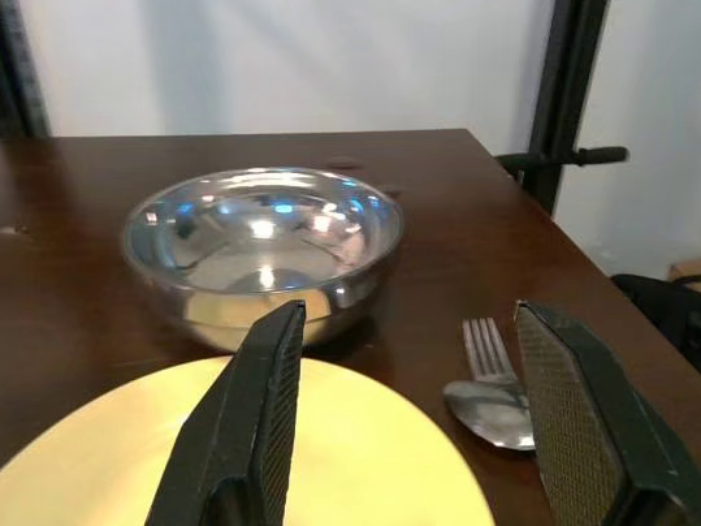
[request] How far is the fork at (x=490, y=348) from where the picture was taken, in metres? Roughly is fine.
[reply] 0.31
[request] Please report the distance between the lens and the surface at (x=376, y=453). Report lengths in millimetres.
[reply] 235
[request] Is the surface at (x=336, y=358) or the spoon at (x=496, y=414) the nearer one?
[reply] spoon at (x=496, y=414)
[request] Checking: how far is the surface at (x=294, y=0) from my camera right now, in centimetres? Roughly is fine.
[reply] 86
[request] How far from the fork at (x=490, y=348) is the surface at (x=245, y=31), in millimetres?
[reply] 768
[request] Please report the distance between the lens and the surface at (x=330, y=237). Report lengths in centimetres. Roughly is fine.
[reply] 34
